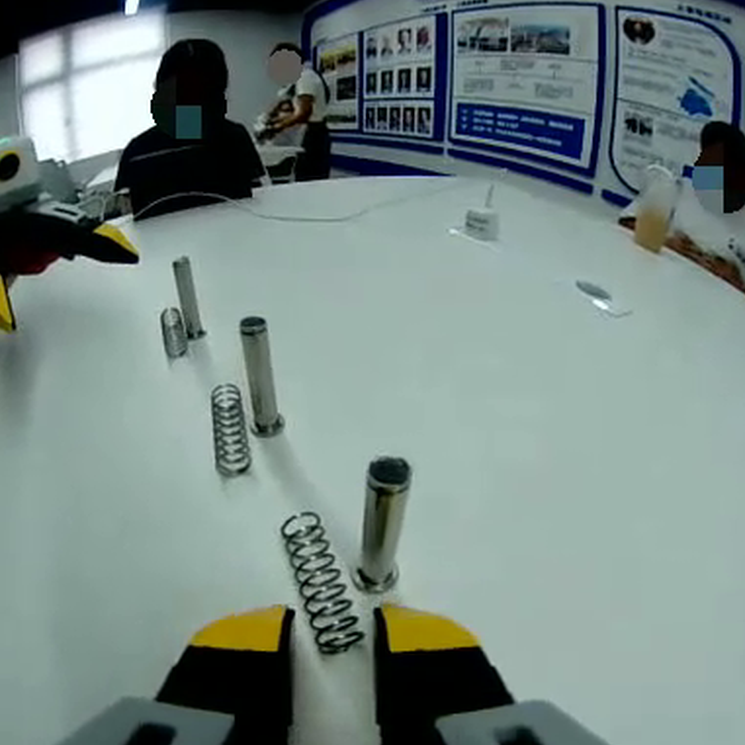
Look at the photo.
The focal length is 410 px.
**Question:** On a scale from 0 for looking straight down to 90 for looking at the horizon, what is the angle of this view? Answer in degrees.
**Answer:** about 55 deg

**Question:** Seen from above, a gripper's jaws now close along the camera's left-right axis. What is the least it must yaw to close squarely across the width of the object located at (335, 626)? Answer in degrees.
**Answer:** about 25 deg

